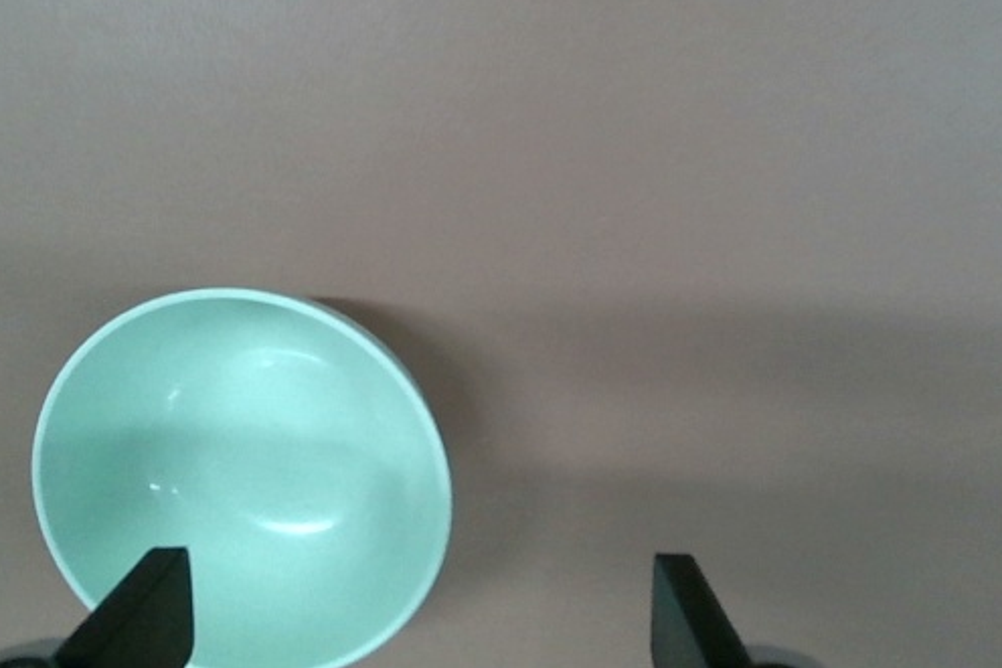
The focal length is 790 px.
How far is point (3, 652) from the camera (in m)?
0.33
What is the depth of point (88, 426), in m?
0.27
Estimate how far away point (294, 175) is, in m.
0.28
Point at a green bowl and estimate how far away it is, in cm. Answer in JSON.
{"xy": [235, 424], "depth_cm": 29.6}
